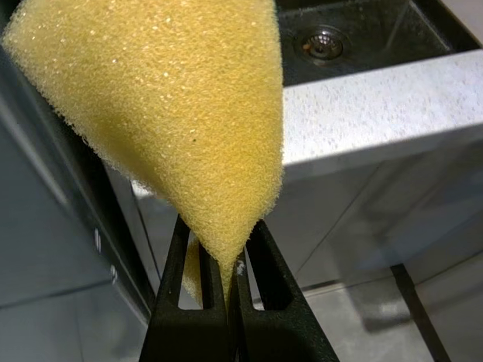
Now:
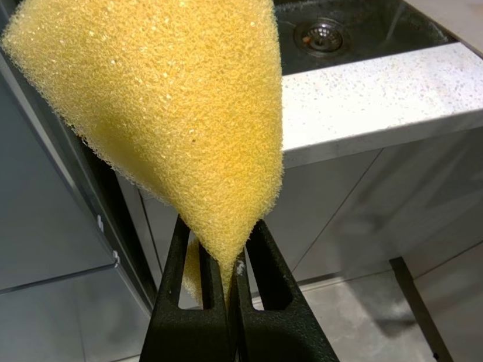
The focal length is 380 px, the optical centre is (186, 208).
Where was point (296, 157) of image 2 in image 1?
[297, 170]
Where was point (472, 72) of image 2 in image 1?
[474, 84]
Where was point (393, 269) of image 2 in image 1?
[394, 276]
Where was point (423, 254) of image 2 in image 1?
[423, 261]
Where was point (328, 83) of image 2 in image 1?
[329, 95]
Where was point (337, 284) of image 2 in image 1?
[337, 290]
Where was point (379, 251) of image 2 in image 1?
[381, 257]
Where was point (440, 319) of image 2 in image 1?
[439, 323]
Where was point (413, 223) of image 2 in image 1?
[414, 231]
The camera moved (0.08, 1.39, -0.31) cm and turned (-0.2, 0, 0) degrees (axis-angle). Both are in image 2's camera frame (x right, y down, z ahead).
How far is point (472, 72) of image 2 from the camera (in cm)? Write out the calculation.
Match in image 1: (474, 84)
Lens distortion: small
With the camera's turn undone = (474, 84) rotated by (0.2, 0, 0) degrees = (474, 83)
Parallax in y = 83 - 72 = 11 px
Pixels from centre = 83 - 208 = -125 px
Depth = (focal length * move down - pixels from centre * move ahead) / parallax = (380 * 1.39 - (-125) * (-0.31)) / 11 = (528.2 - 38.75) / 11 = 489.45 / 11 = 44.5 cm
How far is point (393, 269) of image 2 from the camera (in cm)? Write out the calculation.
Match in image 1: (394, 276)
Lens distortion: small
With the camera's turn undone = (394, 276) rotated by (0.2, 0, 0) degrees = (394, 275)
Parallax in y = 275 - 269 = 6 px, too small to triangulate
Depth: about 116.6 cm
